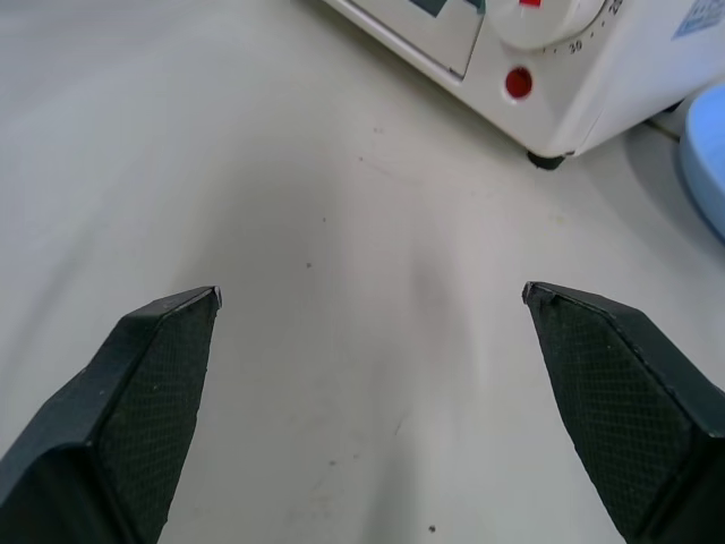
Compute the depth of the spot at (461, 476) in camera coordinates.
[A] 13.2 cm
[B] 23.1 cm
[A]
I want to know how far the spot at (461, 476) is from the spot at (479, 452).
1.0 cm.
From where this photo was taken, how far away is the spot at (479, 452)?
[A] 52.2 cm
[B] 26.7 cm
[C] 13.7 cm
[C]
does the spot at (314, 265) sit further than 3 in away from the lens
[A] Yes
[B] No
[A]
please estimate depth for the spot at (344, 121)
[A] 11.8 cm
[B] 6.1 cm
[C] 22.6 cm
[C]
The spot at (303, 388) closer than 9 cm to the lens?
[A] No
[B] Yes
[A]
